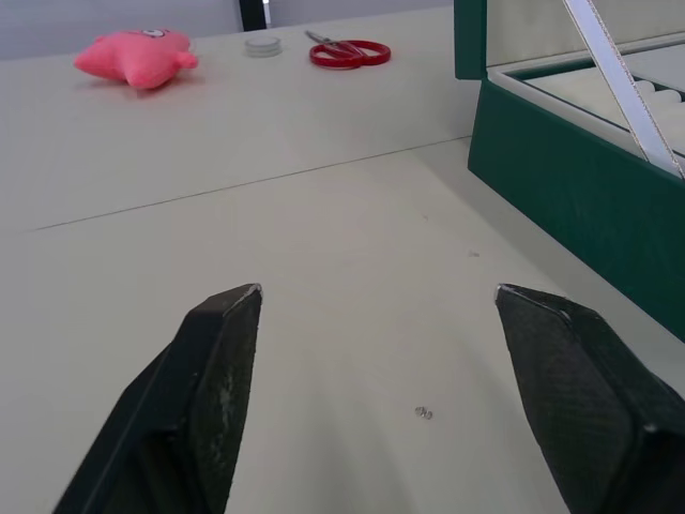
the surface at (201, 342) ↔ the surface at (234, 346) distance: 9 mm
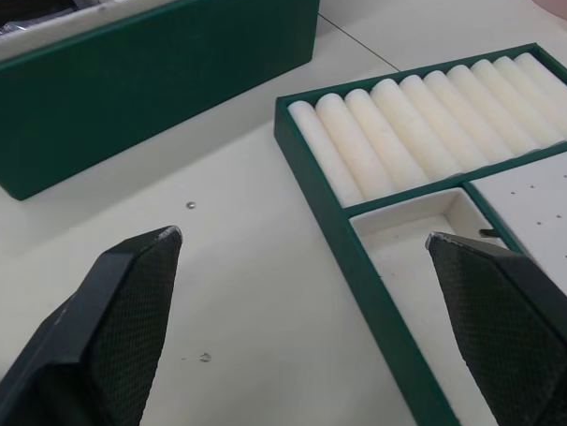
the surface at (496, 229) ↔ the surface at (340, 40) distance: 154 mm
